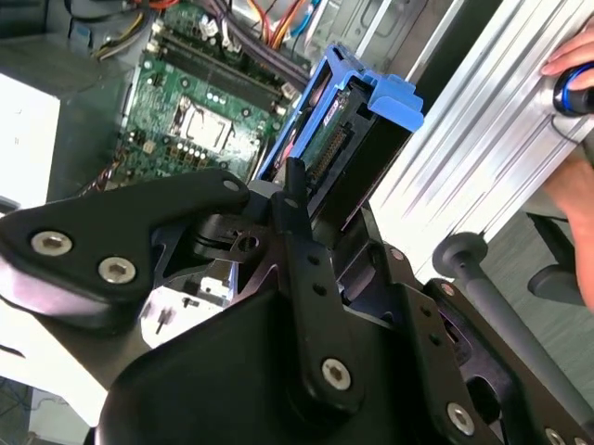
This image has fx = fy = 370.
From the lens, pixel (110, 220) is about 7.7 cm away.
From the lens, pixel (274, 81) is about 40.3 cm away.
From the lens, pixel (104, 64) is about 38.4 cm away.
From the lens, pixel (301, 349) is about 6.7 cm away.
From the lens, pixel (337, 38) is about 39.8 cm away.
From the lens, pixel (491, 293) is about 48.5 cm away.
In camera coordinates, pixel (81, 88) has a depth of 31.8 cm.
